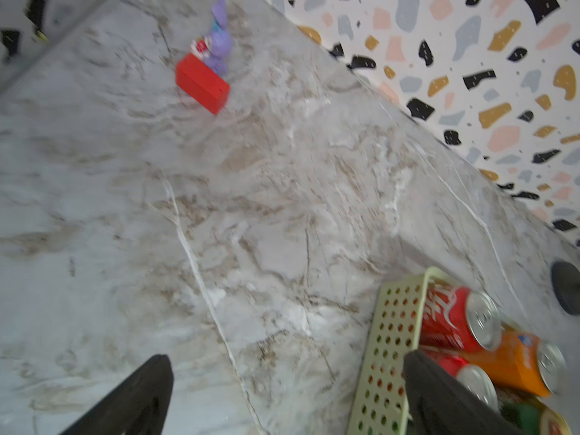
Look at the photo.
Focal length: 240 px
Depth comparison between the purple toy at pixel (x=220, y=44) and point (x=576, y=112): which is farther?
Point (x=576, y=112).
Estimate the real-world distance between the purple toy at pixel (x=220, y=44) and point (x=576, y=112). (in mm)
~573 mm.
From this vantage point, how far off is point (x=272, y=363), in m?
~0.264 m.
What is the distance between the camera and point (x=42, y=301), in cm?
~20.6 cm.
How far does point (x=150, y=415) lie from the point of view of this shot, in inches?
~3.1 in.
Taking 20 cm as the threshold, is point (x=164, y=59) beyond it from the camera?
Yes.
